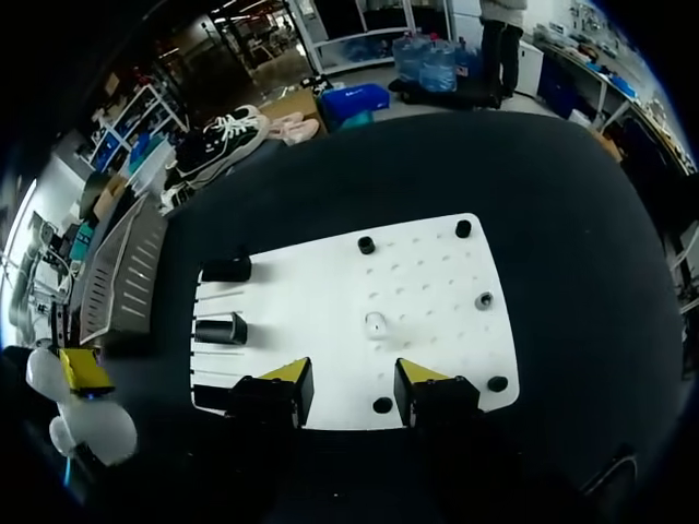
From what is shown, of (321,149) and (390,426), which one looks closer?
(390,426)

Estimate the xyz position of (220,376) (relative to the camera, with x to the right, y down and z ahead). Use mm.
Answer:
(-128, 97, 177)

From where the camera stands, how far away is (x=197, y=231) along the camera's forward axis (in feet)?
0.912

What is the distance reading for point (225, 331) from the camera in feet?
0.535

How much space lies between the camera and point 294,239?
21.9 centimetres

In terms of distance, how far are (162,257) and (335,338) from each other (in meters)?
0.345

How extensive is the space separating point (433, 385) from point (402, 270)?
105 millimetres

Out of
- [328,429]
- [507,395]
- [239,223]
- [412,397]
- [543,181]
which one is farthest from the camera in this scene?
[239,223]

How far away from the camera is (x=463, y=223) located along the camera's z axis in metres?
0.163

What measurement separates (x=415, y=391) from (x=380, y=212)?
164mm

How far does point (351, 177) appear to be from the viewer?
23.4 centimetres

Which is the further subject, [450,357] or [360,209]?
[360,209]

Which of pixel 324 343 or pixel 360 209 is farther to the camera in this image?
pixel 360 209

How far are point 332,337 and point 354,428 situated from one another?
0.071 metres

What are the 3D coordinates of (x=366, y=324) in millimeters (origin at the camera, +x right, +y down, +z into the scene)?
(9, 36, 162)

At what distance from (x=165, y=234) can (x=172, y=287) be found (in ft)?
0.465

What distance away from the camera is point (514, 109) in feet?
4.079

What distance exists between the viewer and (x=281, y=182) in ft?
0.857

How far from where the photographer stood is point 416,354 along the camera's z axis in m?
0.148

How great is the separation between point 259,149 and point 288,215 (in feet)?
1.519

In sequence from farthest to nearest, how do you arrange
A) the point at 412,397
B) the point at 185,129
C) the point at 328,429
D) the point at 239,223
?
the point at 185,129 > the point at 239,223 > the point at 328,429 > the point at 412,397

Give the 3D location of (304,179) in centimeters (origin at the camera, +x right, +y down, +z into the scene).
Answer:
(-5.9, -11.2, 25.2)

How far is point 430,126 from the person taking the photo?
24.4 cm
